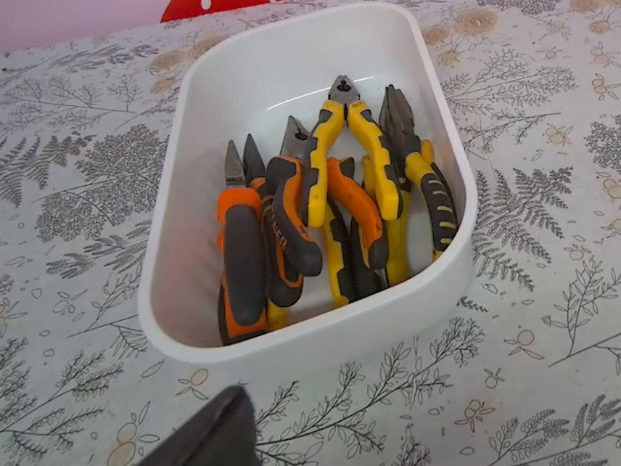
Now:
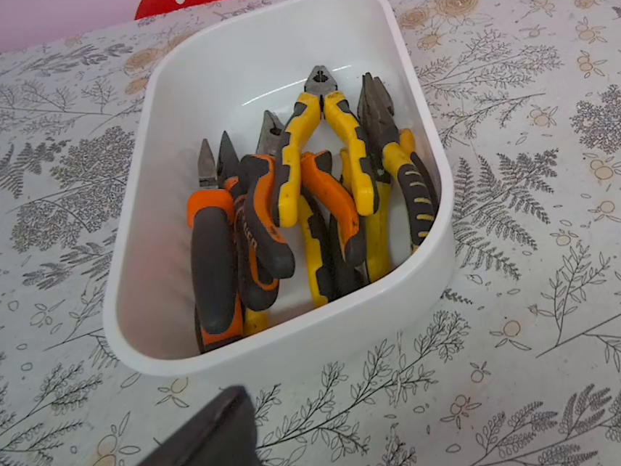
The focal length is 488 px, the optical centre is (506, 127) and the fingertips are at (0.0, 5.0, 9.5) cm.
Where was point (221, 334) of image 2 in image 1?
[250, 326]
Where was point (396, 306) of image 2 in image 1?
[414, 310]
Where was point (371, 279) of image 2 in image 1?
[390, 282]
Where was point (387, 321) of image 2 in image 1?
[404, 324]
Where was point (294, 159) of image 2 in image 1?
[321, 163]
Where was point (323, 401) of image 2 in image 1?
[341, 399]
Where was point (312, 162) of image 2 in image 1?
[336, 167]
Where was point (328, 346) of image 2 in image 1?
[348, 346]
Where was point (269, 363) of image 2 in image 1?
[290, 359]
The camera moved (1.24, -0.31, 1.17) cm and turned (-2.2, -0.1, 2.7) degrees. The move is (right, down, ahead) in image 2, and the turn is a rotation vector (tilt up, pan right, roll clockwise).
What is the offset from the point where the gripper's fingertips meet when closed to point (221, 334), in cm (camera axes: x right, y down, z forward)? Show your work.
Same point in image 1: (250, 326)
Lens distortion: small
Corrected for the turn = (250, 326) rotated by (2.2, 0.1, -2.7) degrees = (264, 316)
Shift in x = 264 - 221 = 43 px
Pixels from centre = 264 - 506 = -242 px
Depth = (focal length · move right - pixels from centre · move ahead) / shift = (488 · 1.24 - (-242) · 1.17) / 43 = (605.12 - (-283.14)) / 43 = 888.26 / 43 = 20.7 cm
Right of the camera ≈ -12.1 cm
Down from the camera ≈ 8.2 cm
From the fingertips = (right, down, depth) - fingertips = (-12.1, 8.2, 20.7) - (0.0, 5.0, 9.5) = (-12.1, 3.2, 11.2) cm
Between the fingers? no
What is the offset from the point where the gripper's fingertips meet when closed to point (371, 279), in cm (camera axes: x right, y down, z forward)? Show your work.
Same point in image 1: (390, 282)
Lens distortion: small
Corrected for the turn = (390, 282) rotated by (2.2, 0.1, -2.7) degrees = (399, 267)
Shift in x = 399 - 371 = 28 px
Pixels from centre = 399 - 506 = -107 px
Depth = (focal length · move right - pixels from centre · move ahead) / shift = (488 · 1.24 - (-107) · 1.17) / 28 = (605.12 - (-125.19)) / 28 = 730.31 / 28 = 26.1 cm
Right of the camera ≈ -7.2 cm
Down from the camera ≈ 7.6 cm
From the fingertips = (right, down, depth) - fingertips = (-7.2, 7.6, 26.1) - (0.0, 5.0, 9.5) = (-7.2, 2.6, 16.6) cm
Between the fingers? no
